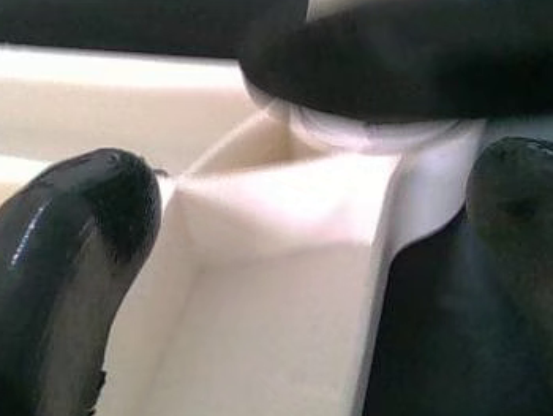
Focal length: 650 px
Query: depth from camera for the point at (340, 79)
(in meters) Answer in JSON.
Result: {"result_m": 0.121}
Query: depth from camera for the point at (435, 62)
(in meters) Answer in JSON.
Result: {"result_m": 0.110}
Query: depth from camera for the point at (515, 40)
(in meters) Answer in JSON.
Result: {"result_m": 0.107}
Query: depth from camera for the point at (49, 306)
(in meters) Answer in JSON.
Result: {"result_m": 0.063}
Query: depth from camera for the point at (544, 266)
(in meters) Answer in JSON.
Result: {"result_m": 0.083}
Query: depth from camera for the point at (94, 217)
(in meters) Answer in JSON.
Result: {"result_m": 0.076}
